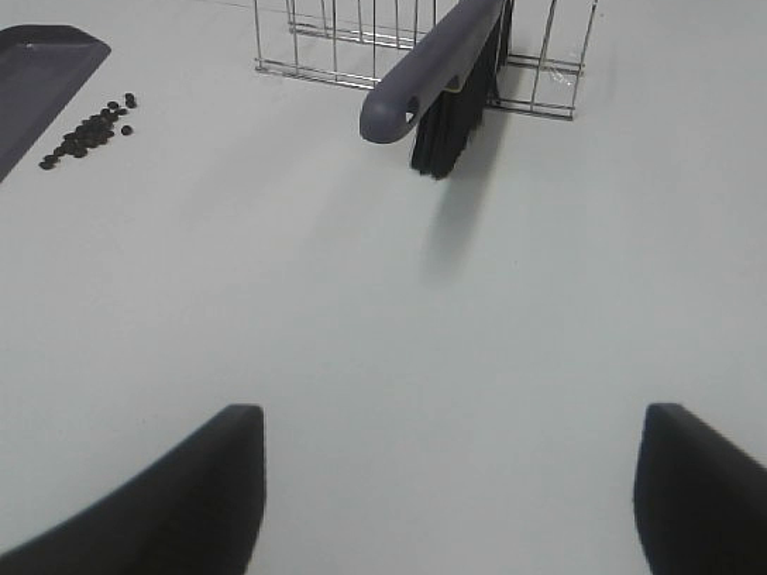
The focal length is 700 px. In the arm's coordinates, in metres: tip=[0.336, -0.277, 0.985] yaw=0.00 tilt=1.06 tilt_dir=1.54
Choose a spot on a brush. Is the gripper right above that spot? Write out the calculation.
Brush: pixel (443, 69)
Going straight down, the gripper lands: below the image
Offset right in the image ~ 0.010 m
Offset up in the image ~ 0.339 m
Image right, in the arm's axes = (cos(yaw), sin(yaw)) = (cos(0.00), sin(0.00)) = (1.000, 0.000)
Image up, in the arm's axes = (-sin(yaw), cos(yaw)) = (0.000, 1.000)
Move = offset right * image right + offset up * image up = 0.010 * (1.000, 0.000) + 0.339 * (0.000, 1.000) = (0.010, 0.339) m
Target = tip + move = (0.336, -0.277) + (0.010, 0.339) = (0.346, 0.062) m
Length of the move = sqrt(0.010**2 + 0.339**2) = 0.339 m
Lined up (within 0.02 m)? 0.339 >= 0.02, so no
